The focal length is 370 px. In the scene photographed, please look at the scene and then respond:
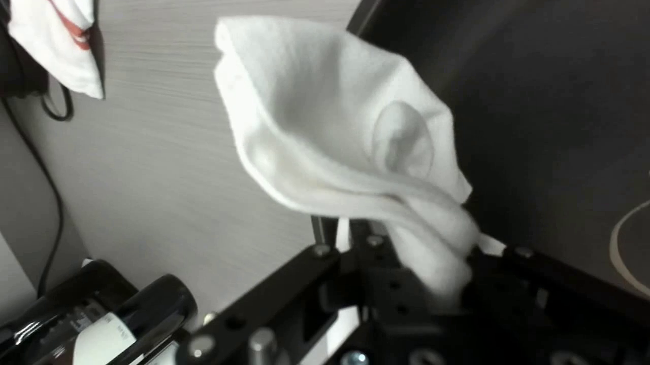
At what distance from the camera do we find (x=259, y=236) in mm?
362

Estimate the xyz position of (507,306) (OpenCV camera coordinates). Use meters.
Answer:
(0.044, 0.030, 0.090)

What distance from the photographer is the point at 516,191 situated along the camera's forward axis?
199 mm

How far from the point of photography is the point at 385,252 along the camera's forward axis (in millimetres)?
117

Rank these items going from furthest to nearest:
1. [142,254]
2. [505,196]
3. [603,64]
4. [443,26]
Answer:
[142,254] → [505,196] → [443,26] → [603,64]

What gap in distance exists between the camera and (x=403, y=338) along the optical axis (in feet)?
0.257

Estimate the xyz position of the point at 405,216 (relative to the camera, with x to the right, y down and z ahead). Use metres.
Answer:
(0.025, 0.010, 0.117)

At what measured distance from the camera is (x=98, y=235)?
68.5 centimetres

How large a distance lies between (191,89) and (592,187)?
0.968 ft

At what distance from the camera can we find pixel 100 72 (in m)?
0.403

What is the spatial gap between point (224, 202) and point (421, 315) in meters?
0.312

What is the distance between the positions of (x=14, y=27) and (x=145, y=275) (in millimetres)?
391

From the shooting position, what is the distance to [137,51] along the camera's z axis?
34.5cm

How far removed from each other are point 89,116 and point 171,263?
22.2cm

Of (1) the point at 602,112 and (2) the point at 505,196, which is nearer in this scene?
(1) the point at 602,112

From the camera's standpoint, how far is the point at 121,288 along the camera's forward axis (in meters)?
0.674

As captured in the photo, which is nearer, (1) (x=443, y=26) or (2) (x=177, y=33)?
(1) (x=443, y=26)

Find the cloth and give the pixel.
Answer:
(325,92)
